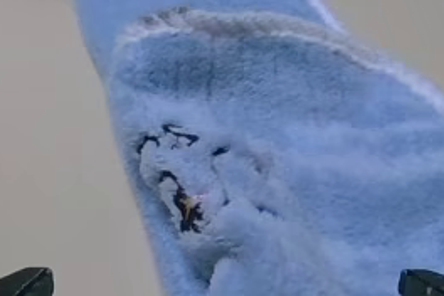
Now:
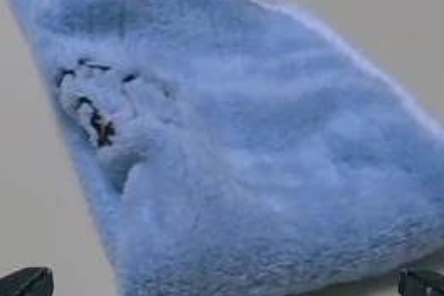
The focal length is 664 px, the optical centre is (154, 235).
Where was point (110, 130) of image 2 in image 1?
[196, 213]
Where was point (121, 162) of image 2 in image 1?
[208, 252]
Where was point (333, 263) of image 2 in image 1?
out of view
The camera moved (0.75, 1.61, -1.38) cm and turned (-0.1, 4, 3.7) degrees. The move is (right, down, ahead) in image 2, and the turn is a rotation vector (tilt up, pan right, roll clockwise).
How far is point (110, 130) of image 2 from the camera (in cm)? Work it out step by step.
Same point in image 1: (196, 213)
Lens distortion: small
Without the rotation = (196, 213) rotated by (0.1, -4, -3.7) degrees = (148, 211)
Disparity in y = 211 - 130 = 81 px
Pixels from centre = 211 - 235 = -24 px
Depth = (focal length * move down - pixels from centre * move ahead) / disparity = (664 * 1.61 - (-24) * (-1.38)) / 81 = (1069.04 - 33.12) / 81 = 1035.92 / 81 = 12.8 cm
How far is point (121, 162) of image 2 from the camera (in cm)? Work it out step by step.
Same point in image 1: (208, 252)
Lens distortion: small
Without the rotation = (208, 252) rotated by (0.1, -4, -3.7) degrees = (162, 249)
Disparity in y = 249 - 162 = 87 px
Pixels from centre = 249 - 235 = 14 px
Depth = (focal length * move down - pixels from centre * move ahead) / disparity = (664 * 1.61 - 14 * (-1.38)) / 87 = (1069.04 - (-19.32)) / 87 = 1088.36 / 87 = 12.5 cm
